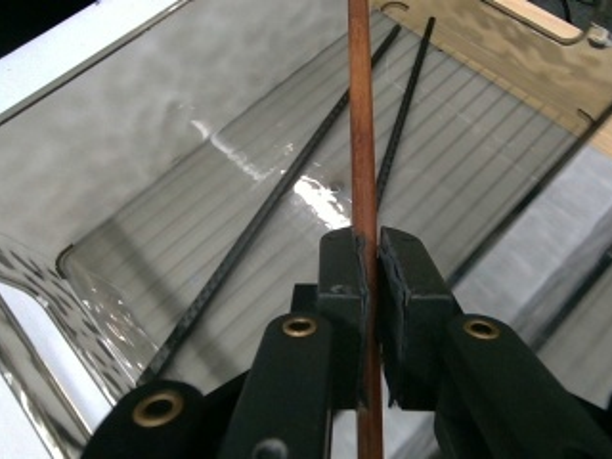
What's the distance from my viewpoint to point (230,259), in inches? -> ~8.0 inches
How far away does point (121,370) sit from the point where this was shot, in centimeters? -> ~18.4 centimeters
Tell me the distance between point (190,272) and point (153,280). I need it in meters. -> ~0.018 meters
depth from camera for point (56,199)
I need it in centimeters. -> ~19.3 centimeters
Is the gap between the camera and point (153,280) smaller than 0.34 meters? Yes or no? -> yes
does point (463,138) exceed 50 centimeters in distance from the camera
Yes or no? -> no
